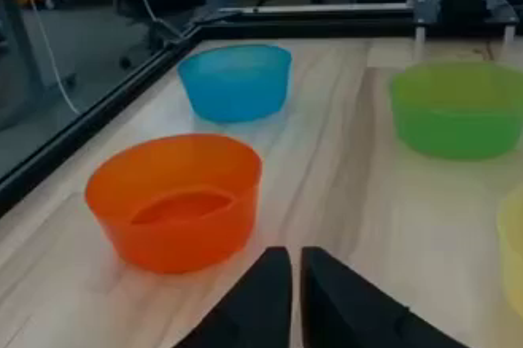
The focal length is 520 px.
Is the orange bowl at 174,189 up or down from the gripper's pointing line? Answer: down
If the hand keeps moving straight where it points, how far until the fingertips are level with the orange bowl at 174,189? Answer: about 292 millimeters
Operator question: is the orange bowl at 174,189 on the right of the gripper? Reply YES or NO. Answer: NO
